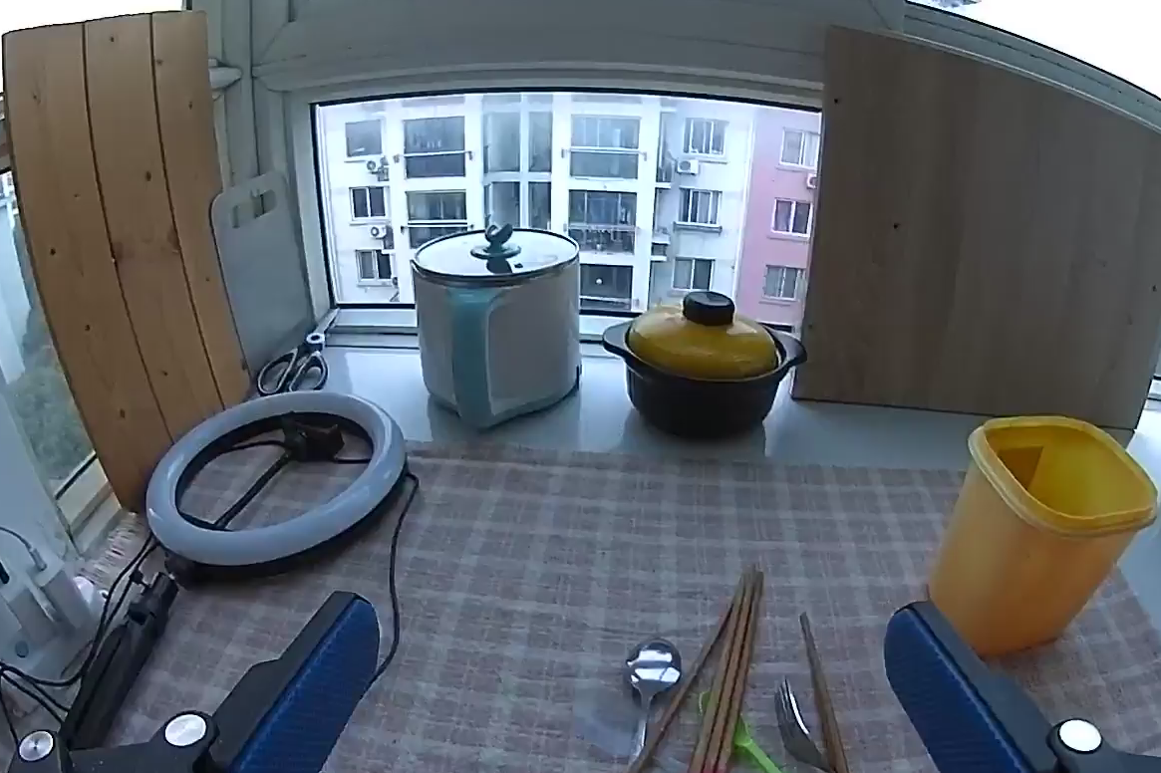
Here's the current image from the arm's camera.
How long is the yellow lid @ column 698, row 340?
5.5 inches

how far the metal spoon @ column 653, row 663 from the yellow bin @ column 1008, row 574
9.3 inches

